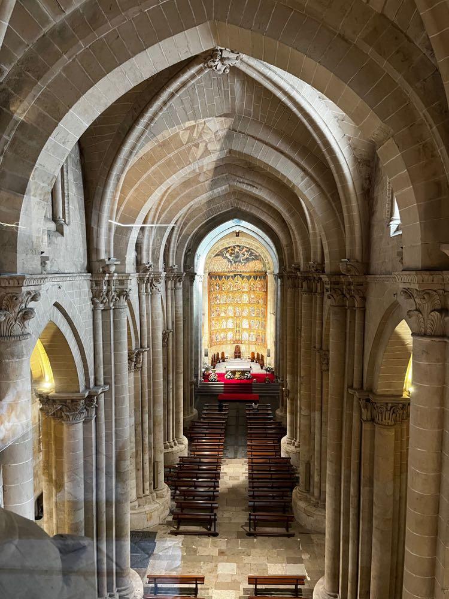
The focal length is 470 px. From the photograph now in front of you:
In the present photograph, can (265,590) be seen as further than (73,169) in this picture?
Yes

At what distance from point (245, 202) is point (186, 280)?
7.02m

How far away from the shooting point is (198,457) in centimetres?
2039

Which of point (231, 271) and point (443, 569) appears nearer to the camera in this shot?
point (443, 569)

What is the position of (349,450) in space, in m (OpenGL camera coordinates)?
(2.80, -3.38, -10.58)

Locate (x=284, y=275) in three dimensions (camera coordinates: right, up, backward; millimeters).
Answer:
(3311, 1315, -26172)

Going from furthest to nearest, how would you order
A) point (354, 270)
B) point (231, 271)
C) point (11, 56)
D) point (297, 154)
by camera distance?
point (231, 271) > point (297, 154) > point (354, 270) > point (11, 56)

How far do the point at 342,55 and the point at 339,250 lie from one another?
5.56 meters

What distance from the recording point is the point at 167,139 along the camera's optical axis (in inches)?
493

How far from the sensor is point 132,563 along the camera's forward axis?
1377cm

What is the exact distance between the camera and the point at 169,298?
2088 centimetres

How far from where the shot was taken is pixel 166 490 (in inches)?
666

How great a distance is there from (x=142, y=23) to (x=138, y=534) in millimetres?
14410

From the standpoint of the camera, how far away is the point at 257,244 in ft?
127

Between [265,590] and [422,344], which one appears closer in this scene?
[422,344]

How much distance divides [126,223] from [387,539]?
9.39 meters

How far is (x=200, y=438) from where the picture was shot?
22.9 metres

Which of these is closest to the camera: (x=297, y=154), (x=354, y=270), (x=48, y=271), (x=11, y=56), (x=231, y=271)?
(x=11, y=56)

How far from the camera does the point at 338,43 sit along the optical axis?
239 inches

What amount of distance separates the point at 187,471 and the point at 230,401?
37.2 ft

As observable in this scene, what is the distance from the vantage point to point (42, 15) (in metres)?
5.69

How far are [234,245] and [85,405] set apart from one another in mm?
30994

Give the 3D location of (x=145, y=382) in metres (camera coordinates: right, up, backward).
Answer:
(-2.67, -2.79, -15.82)
